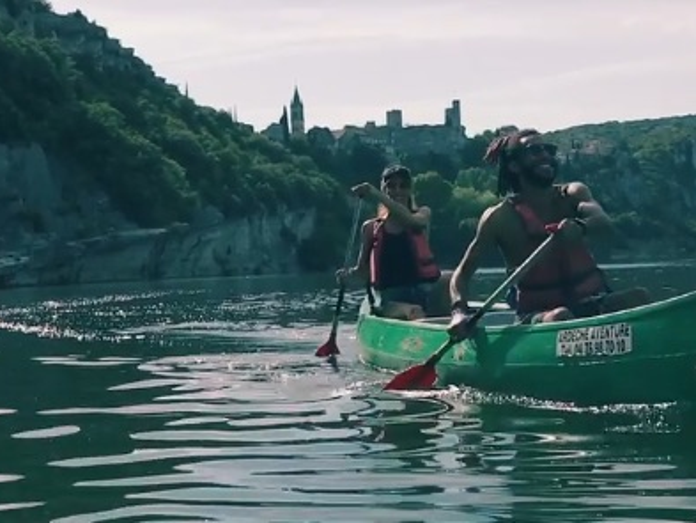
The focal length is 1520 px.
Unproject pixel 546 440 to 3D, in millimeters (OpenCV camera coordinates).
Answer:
(1489, 1343, 11347)

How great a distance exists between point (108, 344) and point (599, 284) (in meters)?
13.0

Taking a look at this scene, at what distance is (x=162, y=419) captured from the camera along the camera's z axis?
13.8 m

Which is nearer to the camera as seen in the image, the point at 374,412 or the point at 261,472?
the point at 261,472

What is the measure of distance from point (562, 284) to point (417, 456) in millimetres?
3733

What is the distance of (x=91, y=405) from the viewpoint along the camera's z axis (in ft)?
50.1

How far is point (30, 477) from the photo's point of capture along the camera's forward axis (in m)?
10.4

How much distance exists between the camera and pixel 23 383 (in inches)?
713

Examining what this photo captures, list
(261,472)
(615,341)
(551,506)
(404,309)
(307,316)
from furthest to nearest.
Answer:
1. (307,316)
2. (404,309)
3. (615,341)
4. (261,472)
5. (551,506)

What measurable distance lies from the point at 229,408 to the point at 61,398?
251 cm

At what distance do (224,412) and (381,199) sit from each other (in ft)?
17.1

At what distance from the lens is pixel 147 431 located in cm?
1287

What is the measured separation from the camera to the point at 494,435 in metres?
11.8

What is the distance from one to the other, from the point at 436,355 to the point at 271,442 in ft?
11.2

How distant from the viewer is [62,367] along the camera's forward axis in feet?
66.9

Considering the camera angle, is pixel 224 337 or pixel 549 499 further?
pixel 224 337

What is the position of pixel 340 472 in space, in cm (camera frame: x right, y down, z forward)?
(-5, 141, 1016)

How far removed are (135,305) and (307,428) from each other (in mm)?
32480

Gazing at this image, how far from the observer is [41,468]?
35.5ft

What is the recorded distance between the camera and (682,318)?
1206cm

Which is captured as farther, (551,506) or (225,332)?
(225,332)

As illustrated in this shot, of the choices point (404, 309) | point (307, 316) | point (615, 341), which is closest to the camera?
point (615, 341)

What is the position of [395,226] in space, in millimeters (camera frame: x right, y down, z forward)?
(612, -453, 19367)
